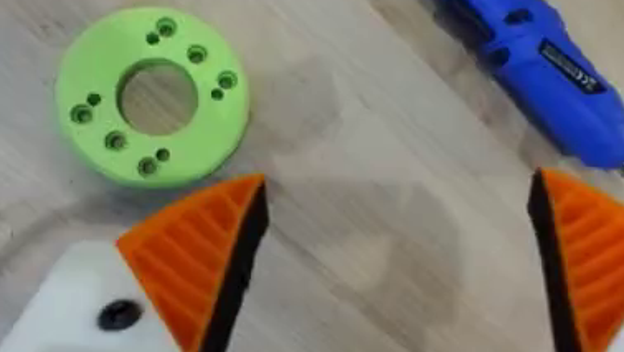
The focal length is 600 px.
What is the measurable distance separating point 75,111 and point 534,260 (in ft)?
0.919

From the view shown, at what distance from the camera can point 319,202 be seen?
344mm

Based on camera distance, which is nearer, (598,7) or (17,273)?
(17,273)

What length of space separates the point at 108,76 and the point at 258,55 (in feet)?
0.261

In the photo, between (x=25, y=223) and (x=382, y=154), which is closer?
(x=25, y=223)

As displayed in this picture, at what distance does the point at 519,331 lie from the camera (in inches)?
14.81

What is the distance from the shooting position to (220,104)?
1.019 ft

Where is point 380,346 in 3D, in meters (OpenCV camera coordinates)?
(0.040, 0.099, 0.353)

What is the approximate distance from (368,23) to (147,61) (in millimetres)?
127

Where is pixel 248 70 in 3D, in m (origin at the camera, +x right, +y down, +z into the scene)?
(-0.034, -0.058, 0.334)

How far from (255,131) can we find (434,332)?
0.529 feet

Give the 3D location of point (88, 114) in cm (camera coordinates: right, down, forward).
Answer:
(-10.6, -3.0, 30.2)

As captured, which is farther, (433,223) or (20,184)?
(433,223)

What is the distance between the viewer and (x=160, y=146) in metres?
0.303

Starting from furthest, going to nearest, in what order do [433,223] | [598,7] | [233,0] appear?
[598,7] → [433,223] → [233,0]

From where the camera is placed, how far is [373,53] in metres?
0.353

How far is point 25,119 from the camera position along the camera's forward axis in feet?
1.009

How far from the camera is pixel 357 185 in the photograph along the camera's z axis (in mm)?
350

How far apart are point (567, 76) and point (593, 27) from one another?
85 mm

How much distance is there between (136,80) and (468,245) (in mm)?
213

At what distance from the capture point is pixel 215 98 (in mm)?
318

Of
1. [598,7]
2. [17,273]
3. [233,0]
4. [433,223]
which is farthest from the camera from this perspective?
[598,7]

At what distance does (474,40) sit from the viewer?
1.150 ft
